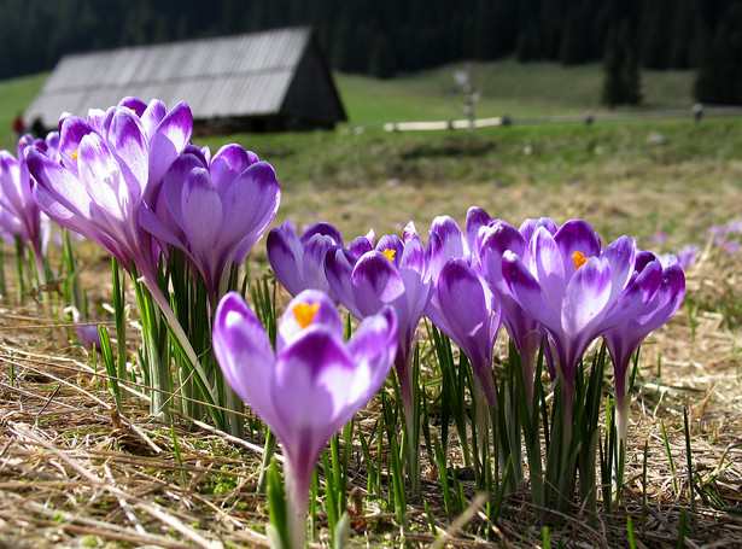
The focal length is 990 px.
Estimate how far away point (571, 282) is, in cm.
33.2
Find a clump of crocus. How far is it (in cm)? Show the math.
Location: (117, 197)
Endpoints: (98, 110), (165, 414)
Apparent size = √((165 - 98)² + (414 - 110)²) = 311 px
True size ≈ 10.6 cm
Distance from the camera = focal length · true size / apparent size = 990 · 10.6 / 311 = 33.7 cm
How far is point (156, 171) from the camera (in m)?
0.339
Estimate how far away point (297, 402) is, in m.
0.326
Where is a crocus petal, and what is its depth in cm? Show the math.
Location: (245, 355)
Endpoints: (226, 295), (278, 434)
Apparent size = √((278 - 226)² + (434 - 295)²) = 148 px
True size ≈ 4.9 cm
Distance from the camera = focal length · true size / apparent size = 990 · 4.9 / 148 = 32.8 cm
